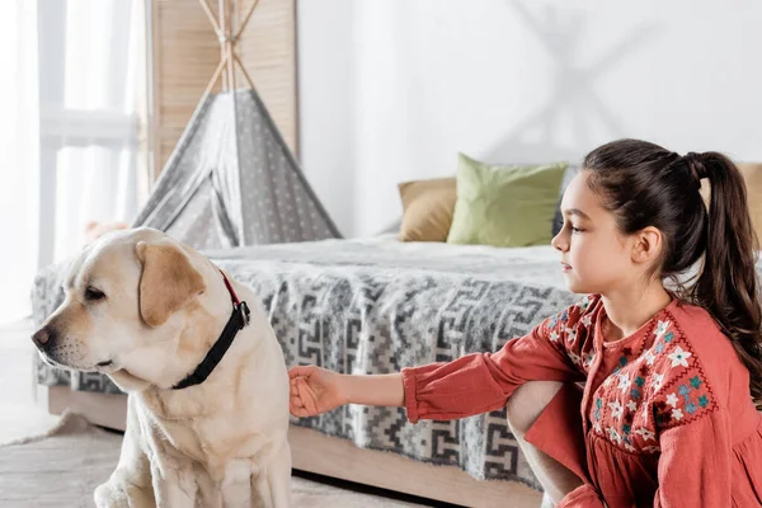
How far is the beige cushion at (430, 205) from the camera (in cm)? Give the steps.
Opposite edges: (427, 179), (427, 241)
Real size ~ 24.8 cm
Size in pixels = 241 - 179 = 62 px
Focal length ~ 970 px
Depth = focal length * real size / size in pixels = 970 * 24.8 / 62 = 388.0 cm
